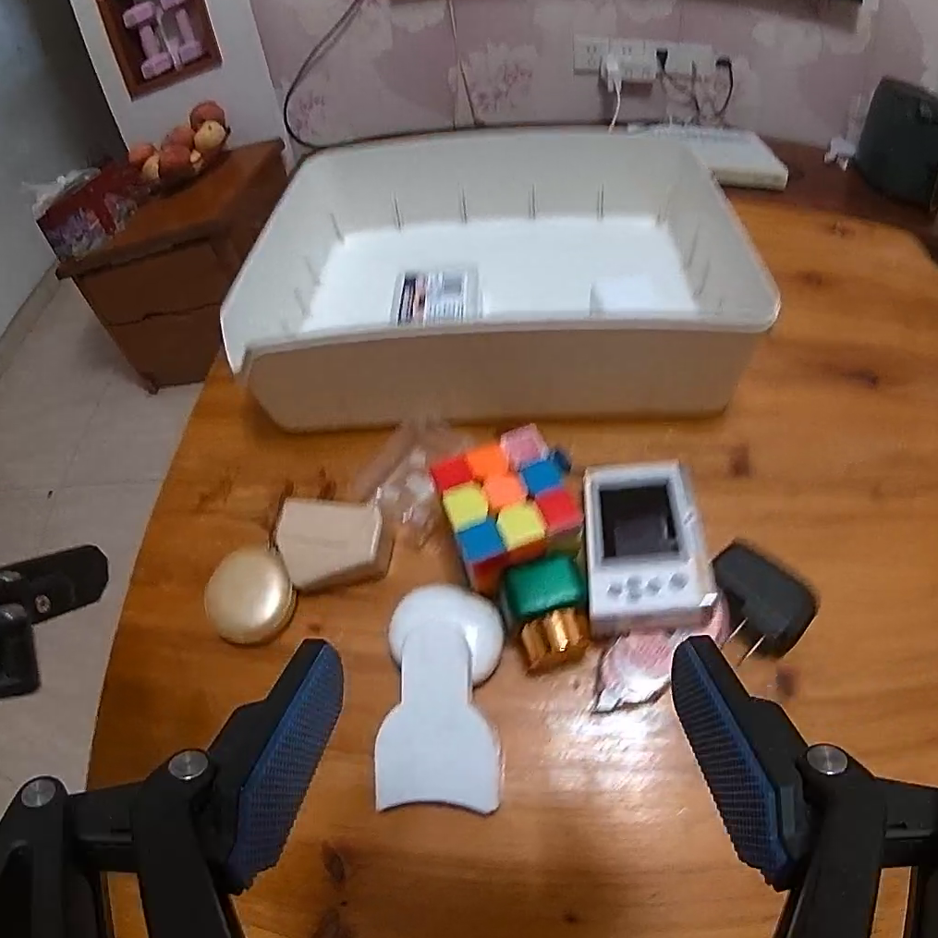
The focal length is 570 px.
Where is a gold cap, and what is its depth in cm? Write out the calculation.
Position in the image: (554, 638)
Edges: (523, 649), (589, 627)
Apparent span = sqrt((589 - 523)^2 + (649 - 627)^2) = 70 px
Actual span: about 3.0 cm
Depth = focal length * actual span / apparent span = 570 * 3.0 / 70 = 24.4 cm
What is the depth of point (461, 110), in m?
1.160
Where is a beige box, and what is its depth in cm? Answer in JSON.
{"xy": [554, 213], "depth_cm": 44.1}
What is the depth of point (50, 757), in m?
0.803
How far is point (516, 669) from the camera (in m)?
0.259
